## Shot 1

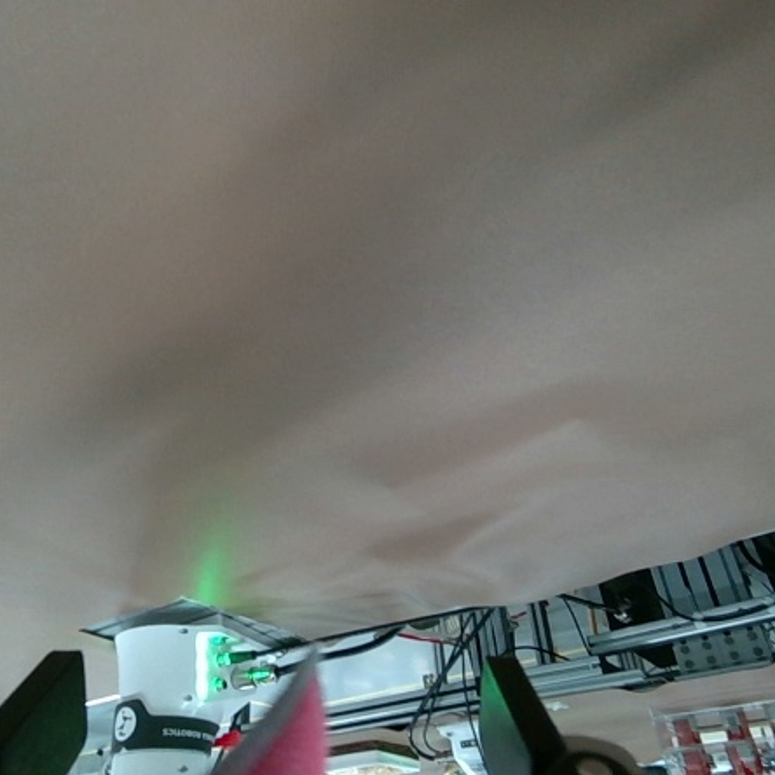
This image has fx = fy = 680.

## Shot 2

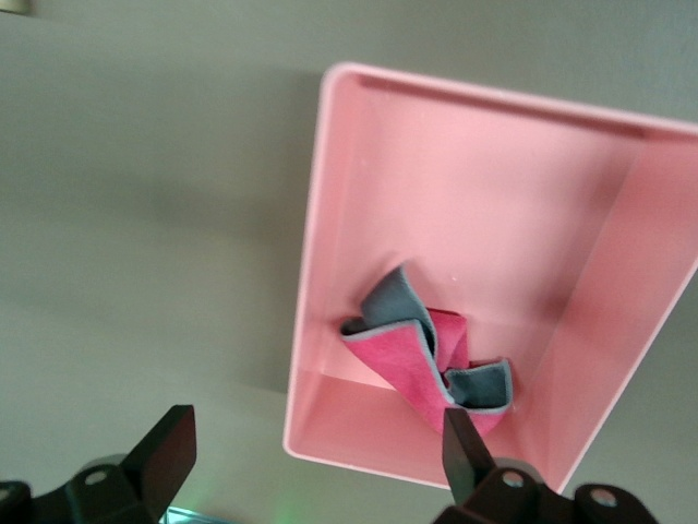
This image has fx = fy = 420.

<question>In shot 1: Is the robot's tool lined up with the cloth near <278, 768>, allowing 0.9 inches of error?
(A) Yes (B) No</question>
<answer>B</answer>
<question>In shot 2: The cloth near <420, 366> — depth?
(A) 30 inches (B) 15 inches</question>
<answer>B</answer>
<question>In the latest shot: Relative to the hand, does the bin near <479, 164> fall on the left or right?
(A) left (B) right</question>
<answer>B</answer>
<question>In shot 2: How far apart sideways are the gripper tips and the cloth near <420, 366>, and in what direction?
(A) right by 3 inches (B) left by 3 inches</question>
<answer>A</answer>
